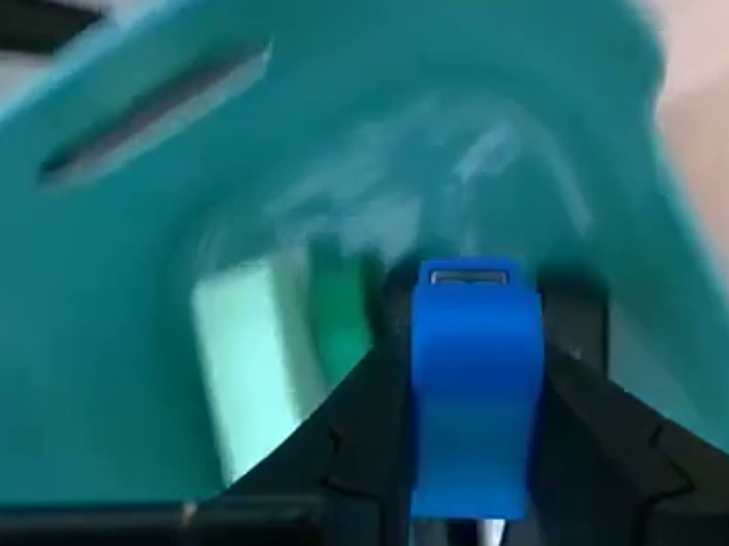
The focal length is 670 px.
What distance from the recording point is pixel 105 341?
208 millimetres

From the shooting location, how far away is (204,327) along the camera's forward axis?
20.9 centimetres

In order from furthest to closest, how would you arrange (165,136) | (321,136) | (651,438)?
1. (321,136)
2. (165,136)
3. (651,438)

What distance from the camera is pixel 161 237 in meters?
0.215

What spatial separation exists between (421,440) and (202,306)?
132 mm

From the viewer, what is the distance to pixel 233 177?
0.695ft

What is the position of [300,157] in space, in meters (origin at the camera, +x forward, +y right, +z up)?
(0.215, -0.020, 0.038)

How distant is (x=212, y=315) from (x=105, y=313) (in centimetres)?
3.2

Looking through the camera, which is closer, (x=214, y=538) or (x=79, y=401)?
(x=214, y=538)

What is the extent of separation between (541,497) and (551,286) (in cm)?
12.8

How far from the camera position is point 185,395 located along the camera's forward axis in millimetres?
231

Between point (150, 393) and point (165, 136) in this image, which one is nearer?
point (165, 136)

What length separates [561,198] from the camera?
0.204 metres

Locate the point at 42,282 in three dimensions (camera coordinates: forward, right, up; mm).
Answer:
(181, -86, -2)

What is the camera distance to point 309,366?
204 millimetres

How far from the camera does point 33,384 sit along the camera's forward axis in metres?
0.186

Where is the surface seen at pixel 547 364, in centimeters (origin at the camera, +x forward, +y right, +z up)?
(9.1, 2.5, -1.3)

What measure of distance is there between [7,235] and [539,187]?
14.8 cm

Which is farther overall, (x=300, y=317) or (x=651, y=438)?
(x=300, y=317)

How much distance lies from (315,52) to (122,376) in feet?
0.401

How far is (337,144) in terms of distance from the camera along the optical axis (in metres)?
0.215

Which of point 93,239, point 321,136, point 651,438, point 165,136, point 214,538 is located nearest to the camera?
point 214,538

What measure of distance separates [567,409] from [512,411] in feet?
0.036
